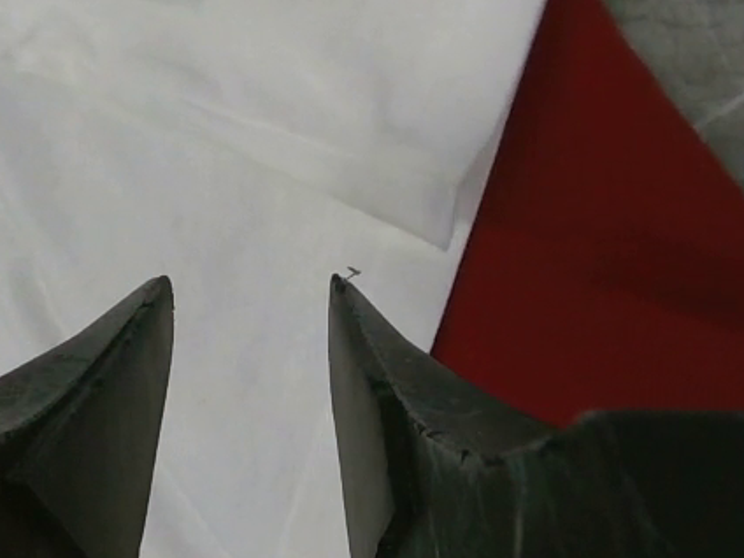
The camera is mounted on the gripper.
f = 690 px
Question: Report the distance the cloth at (37, 78) lies ahead of the fingertips along the gripper's heading.
Answer: 125 mm.

Question: Where's the cloth at (37, 78) relative to the claw, left or right?
Answer: Left.

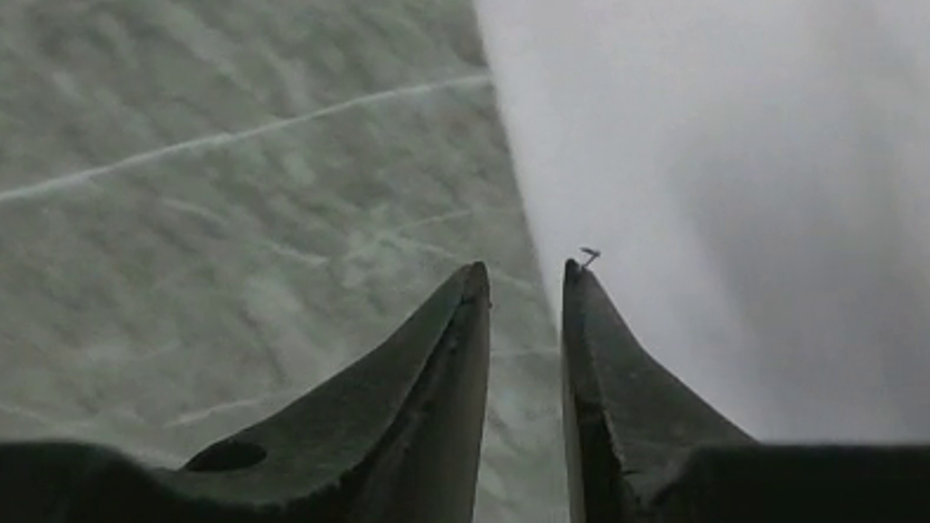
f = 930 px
Question: Report the distance the white t-shirt at (909, 126) lies ahead of the fingertips along the gripper's heading.
Answer: 69 mm.

Question: Where's the white t-shirt at (909, 126) relative to the claw, left or right?
Answer: Right.

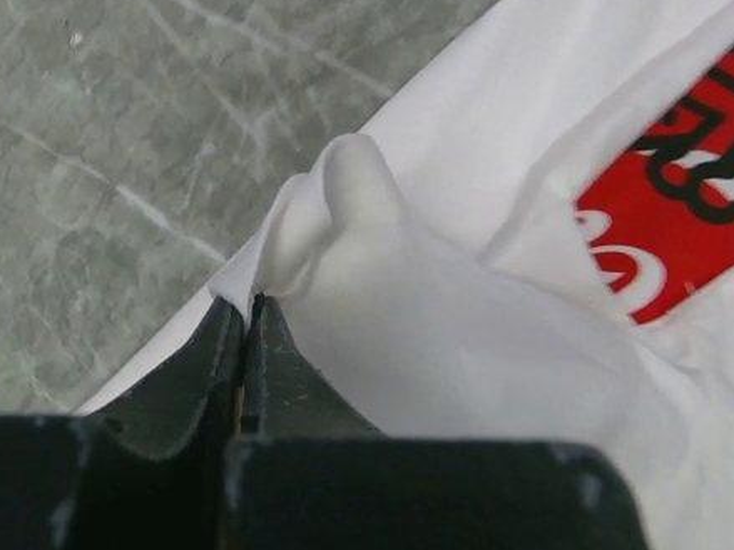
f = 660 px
Question: Report the distance the cloth at (557, 246) lies ahead of the fingertips along the gripper's heading.
Answer: 81 mm.

Question: Where's the cloth at (557, 246) relative to the claw, left or right?
Answer: Right.

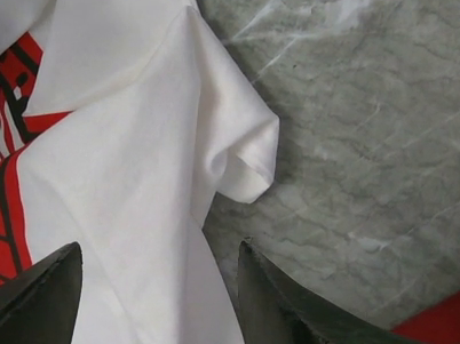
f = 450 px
Question: Report the distance the white t-shirt at (48, 167) lies ahead of the fingertips along the gripper's heading.
Answer: 74 mm.

Question: Where's the white t-shirt at (48, 167) relative to the claw, left or right?
Answer: Left.

